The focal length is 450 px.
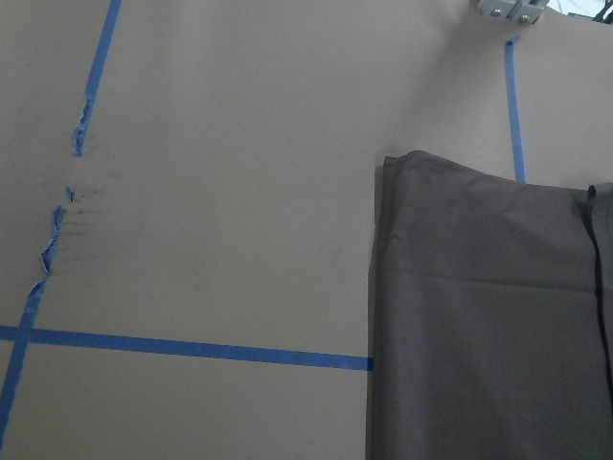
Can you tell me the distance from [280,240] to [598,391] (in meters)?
0.292

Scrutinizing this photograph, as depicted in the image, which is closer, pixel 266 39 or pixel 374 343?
pixel 374 343

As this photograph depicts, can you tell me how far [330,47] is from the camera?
442 millimetres

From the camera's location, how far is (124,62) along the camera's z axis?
400mm

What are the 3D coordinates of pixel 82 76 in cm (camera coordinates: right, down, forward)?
(-19.6, -13.7, 39.0)

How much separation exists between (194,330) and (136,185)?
0.128 metres

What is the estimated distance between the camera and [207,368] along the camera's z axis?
329 mm

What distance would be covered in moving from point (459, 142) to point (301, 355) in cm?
25.2

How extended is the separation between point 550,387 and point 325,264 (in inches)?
8.24

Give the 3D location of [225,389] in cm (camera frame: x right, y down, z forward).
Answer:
(-6.0, 11.5, 32.6)

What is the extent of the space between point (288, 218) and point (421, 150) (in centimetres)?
14.5

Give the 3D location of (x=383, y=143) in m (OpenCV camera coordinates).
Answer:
(0.071, -0.083, 0.416)

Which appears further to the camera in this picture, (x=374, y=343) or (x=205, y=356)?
(x=374, y=343)

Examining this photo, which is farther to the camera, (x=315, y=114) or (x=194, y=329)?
(x=315, y=114)

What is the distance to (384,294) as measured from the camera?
0.367m

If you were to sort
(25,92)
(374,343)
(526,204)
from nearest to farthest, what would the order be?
(374,343), (25,92), (526,204)

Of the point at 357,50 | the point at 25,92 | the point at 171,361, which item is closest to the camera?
the point at 171,361

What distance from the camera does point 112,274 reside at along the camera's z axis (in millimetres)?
340

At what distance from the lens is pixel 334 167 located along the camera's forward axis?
1.312 feet

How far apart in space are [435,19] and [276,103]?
208 millimetres

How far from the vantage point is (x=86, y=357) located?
318 millimetres

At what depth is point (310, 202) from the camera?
38.5 cm

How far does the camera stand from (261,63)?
1.387 ft
